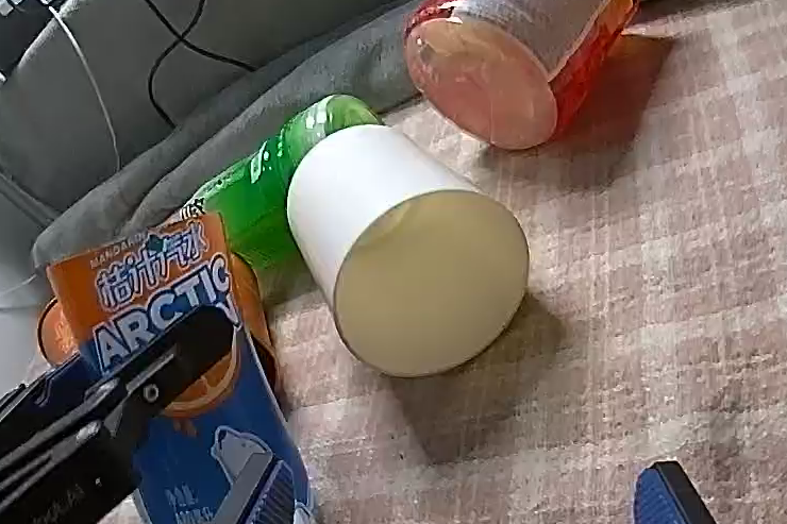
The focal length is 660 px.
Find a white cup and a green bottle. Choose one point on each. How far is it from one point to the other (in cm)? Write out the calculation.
White cup: pixel (421, 267), depth ≈ 21.7 cm
Green bottle: pixel (250, 195), depth ≈ 32.1 cm
Gap in the image plane ≈ 10.4 cm
Depth gap = 32.1 − 21.7 = 10.4 cm
Total distance = √(gap in the image plane² + depth gap²) = √(10.4² + 10.4²) = 14.7 cm
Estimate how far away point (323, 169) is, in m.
0.252
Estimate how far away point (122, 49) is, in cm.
44.4
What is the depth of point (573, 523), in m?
0.184
